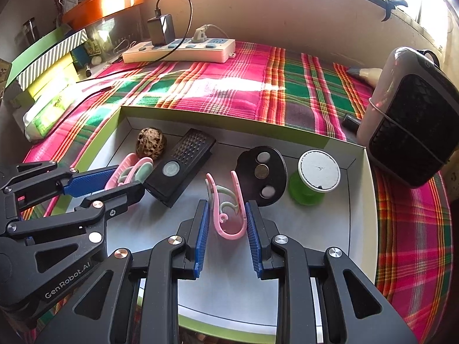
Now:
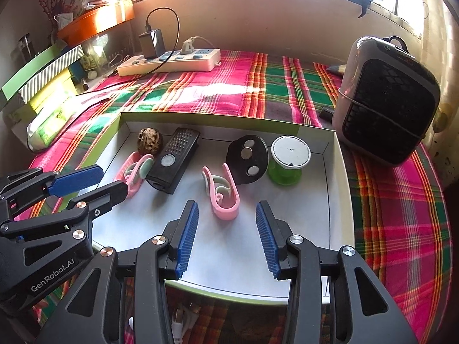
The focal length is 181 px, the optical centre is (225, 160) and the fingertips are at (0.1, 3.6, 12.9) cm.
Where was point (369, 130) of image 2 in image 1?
[396, 148]
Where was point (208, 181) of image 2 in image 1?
[212, 193]
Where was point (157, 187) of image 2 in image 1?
[157, 197]
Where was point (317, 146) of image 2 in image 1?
[342, 161]
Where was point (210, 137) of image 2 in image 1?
[222, 141]
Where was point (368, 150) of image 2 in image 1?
[392, 169]
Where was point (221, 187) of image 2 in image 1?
[226, 202]
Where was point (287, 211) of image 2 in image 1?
[308, 235]
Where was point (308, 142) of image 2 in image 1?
[337, 158]
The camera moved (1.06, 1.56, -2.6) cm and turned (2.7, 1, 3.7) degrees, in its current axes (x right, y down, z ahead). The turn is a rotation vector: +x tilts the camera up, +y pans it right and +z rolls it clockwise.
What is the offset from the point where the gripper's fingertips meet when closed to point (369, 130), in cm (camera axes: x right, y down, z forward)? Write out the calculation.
Same point in image 1: (396, 148)
Lens distortion: too large to triangulate
Depth: about 14.3 cm
Right of the camera: about 15.2 cm
Down from the camera: about -3.2 cm
From the fingertips = (right, down, depth) - fingertips = (15.2, -3.2, 14.3) - (0.1, 3.6, 12.9) = (15.1, -6.8, 1.4) cm
Between the fingers? no
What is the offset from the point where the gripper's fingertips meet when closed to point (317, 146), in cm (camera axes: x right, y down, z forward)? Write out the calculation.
Same point in image 1: (342, 161)
Lens distortion: too large to triangulate
Depth: about 16.9 cm
Right of the camera: about 9.5 cm
Down from the camera: about -1.4 cm
From the fingertips = (right, down, depth) - fingertips = (9.5, -1.4, 16.9) - (0.1, 3.6, 12.9) = (9.4, -5.0, 4.0) cm
Between the fingers? no
